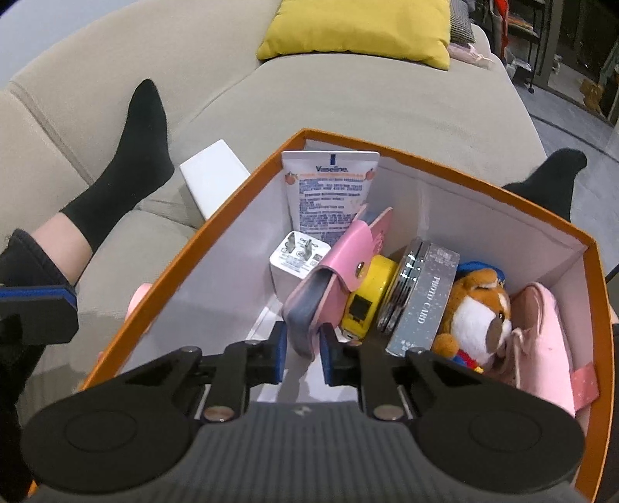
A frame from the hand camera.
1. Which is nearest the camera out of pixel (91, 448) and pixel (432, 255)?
pixel (91, 448)
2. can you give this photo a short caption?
gripper over a box of small items
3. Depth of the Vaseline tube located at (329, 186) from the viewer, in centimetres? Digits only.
18.7
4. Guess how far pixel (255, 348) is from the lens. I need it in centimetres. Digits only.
9.3
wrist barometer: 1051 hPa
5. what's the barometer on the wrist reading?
it's reading 1051 hPa.
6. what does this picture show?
a black gripper is reaching into an orange-edged box of small things, including a tube, a white plug, a plush toy and some pink items, with a beige sofa and a yellow cushion behind it.
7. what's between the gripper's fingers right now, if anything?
a pink case with a snap button and a greyish side is between the fingers.
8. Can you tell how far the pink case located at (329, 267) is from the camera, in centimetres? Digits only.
14.1
